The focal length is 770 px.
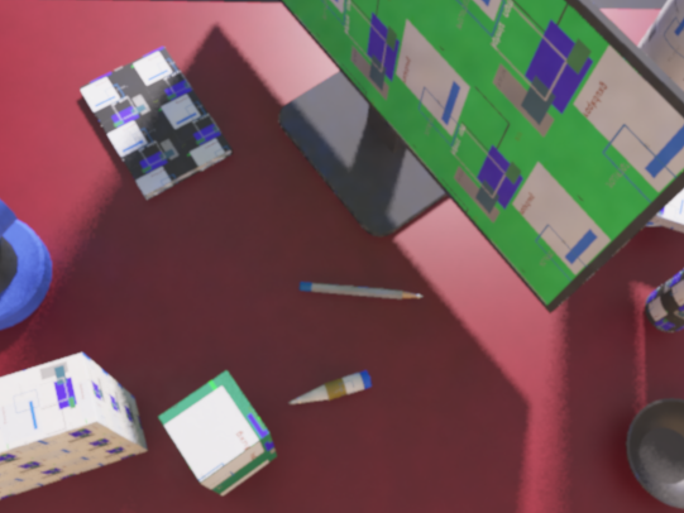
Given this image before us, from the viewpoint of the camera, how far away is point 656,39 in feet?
2.40

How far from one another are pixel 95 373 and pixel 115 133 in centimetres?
38.0

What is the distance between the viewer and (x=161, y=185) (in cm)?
93.5

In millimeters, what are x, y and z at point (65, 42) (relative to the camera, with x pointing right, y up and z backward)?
(-366, 283, -1015)

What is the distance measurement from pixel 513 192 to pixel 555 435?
296 mm

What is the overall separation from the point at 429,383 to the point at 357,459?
0.388ft

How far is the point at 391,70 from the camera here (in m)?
0.81

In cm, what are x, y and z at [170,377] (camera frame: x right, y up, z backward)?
(-19.4, -13.6, -86.6)

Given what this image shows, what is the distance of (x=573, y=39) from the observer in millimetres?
546

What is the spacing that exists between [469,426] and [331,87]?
0.46m

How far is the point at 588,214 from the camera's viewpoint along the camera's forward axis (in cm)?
65.8

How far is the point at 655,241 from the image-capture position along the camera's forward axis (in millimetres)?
951

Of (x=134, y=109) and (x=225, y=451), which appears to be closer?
(x=225, y=451)

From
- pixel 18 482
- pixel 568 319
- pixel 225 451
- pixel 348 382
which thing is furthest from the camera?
pixel 568 319

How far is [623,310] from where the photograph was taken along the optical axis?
3.013 feet

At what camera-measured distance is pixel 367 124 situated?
3.215ft

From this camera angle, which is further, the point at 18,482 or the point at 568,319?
the point at 568,319
